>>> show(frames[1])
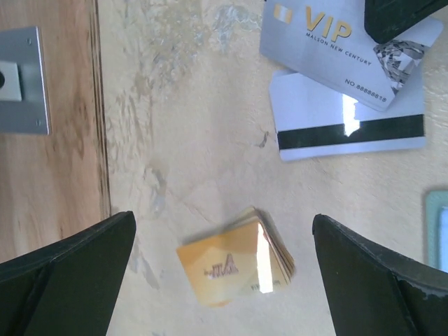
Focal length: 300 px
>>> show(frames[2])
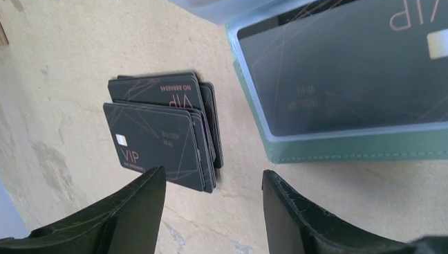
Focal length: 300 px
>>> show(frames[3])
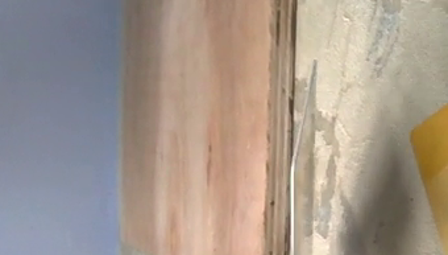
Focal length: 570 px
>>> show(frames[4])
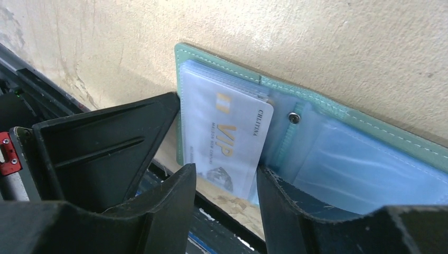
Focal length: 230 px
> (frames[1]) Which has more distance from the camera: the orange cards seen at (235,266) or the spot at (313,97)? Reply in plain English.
Measured from the camera, the farther of the spot at (313,97) and the orange cards seen at (235,266) is the orange cards seen at (235,266).
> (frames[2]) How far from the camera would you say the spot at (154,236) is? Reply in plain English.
In camera coordinates, the spot at (154,236) has a depth of 0.119 metres.
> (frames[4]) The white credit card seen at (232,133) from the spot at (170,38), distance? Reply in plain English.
The spot at (170,38) lies at a distance from the white credit card seen at (232,133) of about 0.069 metres.
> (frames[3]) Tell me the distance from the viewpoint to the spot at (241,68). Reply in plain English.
The distance from the camera to the spot at (241,68) comes out to 0.268 metres.
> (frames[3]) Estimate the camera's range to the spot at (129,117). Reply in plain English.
The spot at (129,117) sits 0.425 metres from the camera.
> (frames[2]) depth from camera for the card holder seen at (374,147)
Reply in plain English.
The card holder seen at (374,147) sits 0.122 metres from the camera.
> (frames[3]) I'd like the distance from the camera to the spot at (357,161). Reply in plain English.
The distance between the lens and the spot at (357,161) is 0.206 metres.
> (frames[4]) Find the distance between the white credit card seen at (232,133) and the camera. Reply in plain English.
Measured from the camera, the white credit card seen at (232,133) is 0.138 metres away.
